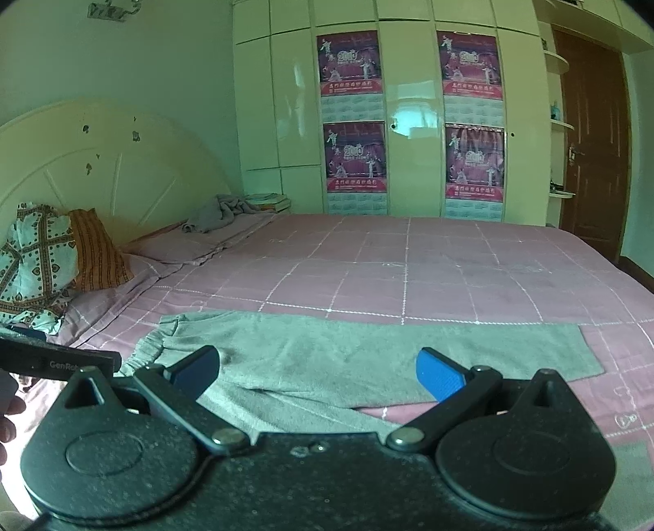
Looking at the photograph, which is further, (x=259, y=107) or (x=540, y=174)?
(x=259, y=107)

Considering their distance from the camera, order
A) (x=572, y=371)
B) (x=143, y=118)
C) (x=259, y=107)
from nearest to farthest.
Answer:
(x=572, y=371)
(x=143, y=118)
(x=259, y=107)

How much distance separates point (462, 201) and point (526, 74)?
1.021m

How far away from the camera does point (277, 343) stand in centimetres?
55.5

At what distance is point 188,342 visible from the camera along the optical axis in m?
0.548

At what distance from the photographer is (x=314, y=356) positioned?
0.512 metres

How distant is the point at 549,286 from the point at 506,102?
1.478 metres

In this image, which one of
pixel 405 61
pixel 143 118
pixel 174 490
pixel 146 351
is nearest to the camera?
pixel 174 490

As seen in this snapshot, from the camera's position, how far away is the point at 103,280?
0.733 meters

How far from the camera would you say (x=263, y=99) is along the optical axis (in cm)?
180.7

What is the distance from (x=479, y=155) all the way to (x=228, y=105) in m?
1.681

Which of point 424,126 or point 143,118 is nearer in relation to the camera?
point 143,118

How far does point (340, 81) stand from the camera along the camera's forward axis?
1.643m

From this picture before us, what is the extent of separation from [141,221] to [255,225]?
0.533 m

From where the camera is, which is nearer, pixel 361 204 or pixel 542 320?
pixel 542 320

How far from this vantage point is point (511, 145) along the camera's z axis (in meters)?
1.539

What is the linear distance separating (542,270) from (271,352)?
78.1cm

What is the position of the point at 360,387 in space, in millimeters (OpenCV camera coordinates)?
(56, 159, 438)

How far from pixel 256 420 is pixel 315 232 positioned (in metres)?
0.938

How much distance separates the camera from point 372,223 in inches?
50.67

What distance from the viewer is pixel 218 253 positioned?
1.044m

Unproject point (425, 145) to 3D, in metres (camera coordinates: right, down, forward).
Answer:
(0.638, -0.846, 1.707)

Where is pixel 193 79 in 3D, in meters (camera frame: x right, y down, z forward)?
(-0.738, -1.147, 1.354)
